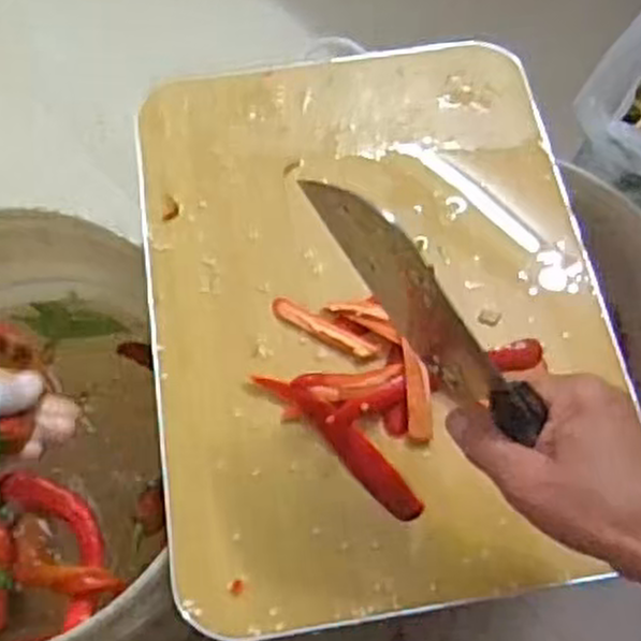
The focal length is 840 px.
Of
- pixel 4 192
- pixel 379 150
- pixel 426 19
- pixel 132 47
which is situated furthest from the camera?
pixel 426 19

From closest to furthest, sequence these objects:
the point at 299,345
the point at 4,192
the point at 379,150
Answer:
the point at 299,345 → the point at 379,150 → the point at 4,192

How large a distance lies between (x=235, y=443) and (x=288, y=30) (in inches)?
32.80

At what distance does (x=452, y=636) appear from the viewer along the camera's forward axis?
0.80 m

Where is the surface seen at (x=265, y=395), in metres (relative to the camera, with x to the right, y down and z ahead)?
(-0.034, 0.047, 0.523)

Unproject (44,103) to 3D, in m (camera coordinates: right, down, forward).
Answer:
(-0.351, -0.276, 1.071)

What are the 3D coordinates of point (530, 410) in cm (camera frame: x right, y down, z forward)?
(9.8, 4.2, 39.1)

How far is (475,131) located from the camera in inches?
24.26

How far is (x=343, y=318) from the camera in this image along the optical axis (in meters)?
0.55

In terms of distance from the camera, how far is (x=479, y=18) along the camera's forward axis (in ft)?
4.45

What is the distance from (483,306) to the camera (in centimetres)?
55.9

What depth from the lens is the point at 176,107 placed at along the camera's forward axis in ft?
2.03

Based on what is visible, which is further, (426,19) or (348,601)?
(426,19)

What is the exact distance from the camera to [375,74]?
2.097 feet

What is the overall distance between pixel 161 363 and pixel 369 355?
0.13 m

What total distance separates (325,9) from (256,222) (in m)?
0.88

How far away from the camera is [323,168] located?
60.0cm

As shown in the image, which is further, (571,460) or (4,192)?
(4,192)

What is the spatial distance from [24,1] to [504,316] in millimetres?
912

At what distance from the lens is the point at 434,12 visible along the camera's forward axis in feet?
4.46

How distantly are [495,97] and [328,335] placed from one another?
0.23 m

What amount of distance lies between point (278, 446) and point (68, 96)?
0.74 m

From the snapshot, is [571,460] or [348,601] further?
[348,601]
